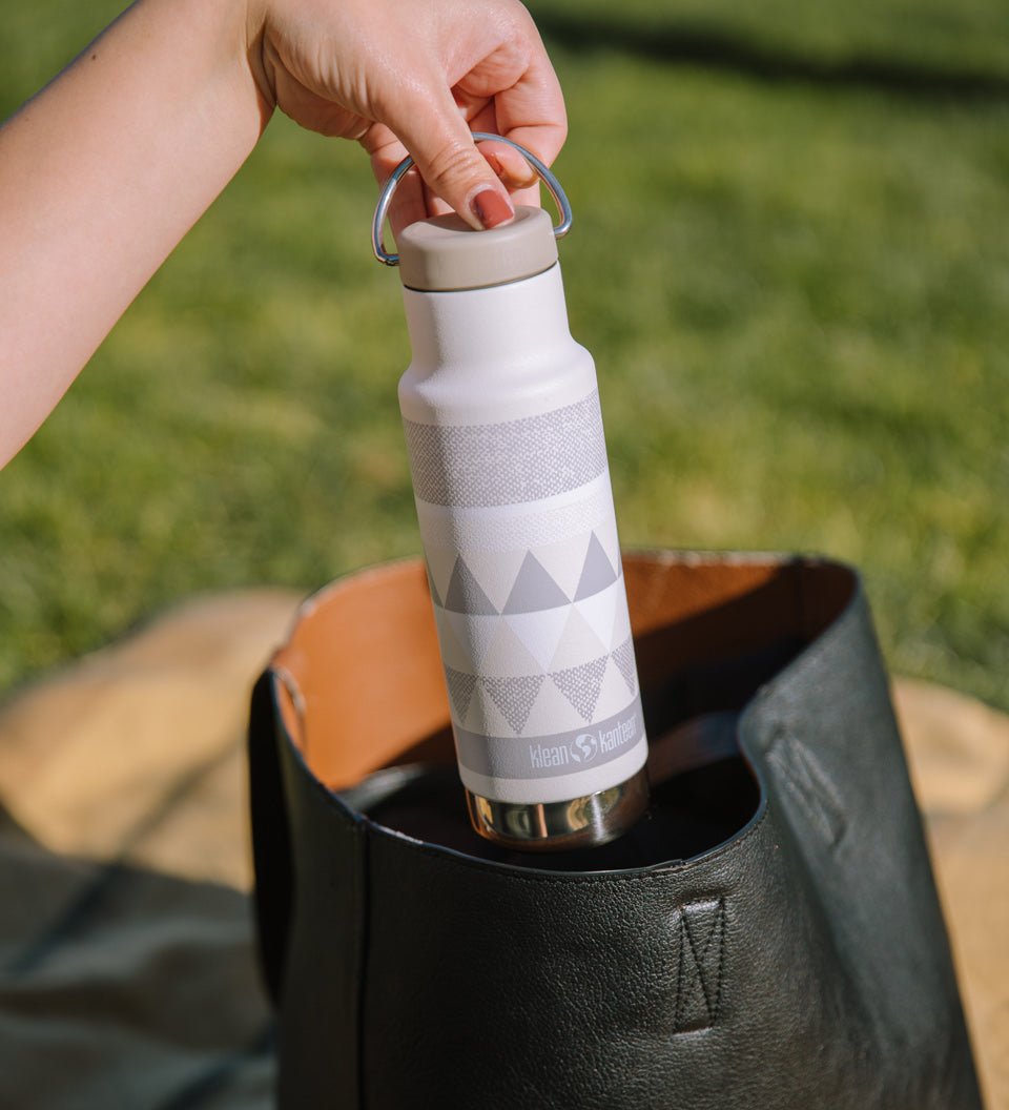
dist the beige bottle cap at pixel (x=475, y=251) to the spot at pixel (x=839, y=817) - 28.4 cm.
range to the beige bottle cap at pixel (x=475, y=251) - 63.9 cm.
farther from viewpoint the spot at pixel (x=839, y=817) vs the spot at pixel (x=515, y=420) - The spot at pixel (x=839, y=817).
